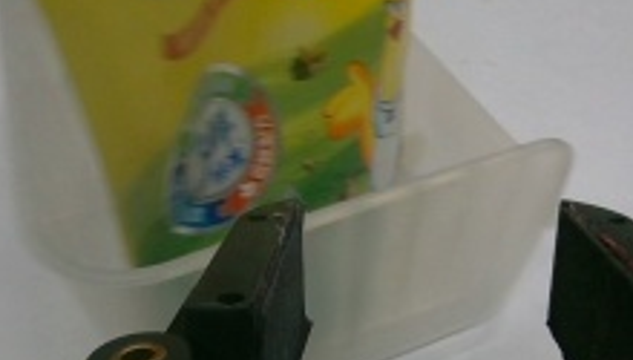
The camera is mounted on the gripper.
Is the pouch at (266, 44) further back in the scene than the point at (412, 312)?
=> No.
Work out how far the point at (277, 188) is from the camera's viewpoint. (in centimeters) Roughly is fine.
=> 18 centimeters, roughly.
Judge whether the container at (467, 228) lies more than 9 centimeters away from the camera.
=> Yes.
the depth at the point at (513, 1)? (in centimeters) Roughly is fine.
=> About 38 centimeters.
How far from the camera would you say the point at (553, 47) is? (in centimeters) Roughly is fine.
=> That's 35 centimeters.
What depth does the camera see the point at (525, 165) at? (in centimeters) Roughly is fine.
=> That's 15 centimeters.
